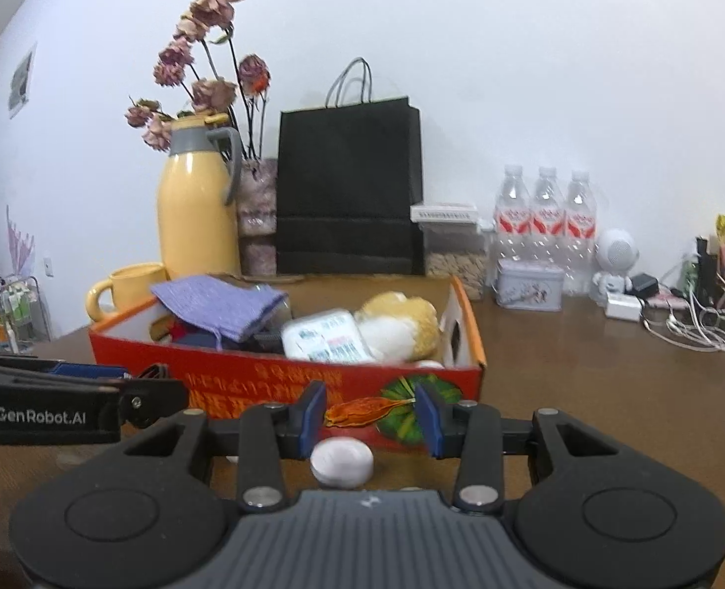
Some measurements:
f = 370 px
the spot at pixel 251,107 distance from lens: 55.1 centimetres
the spot at pixel 261,208 distance from lens: 60.0 centimetres
the spot at pixel 549,119 distance from lens: 52.7 centimetres
the spot at pixel 132,50 distance from lens: 70.9 centimetres
the spot at pixel 330,334 distance from lens: 28.2 centimetres
the spot at pixel 499,441 distance from lens: 7.3 centimetres
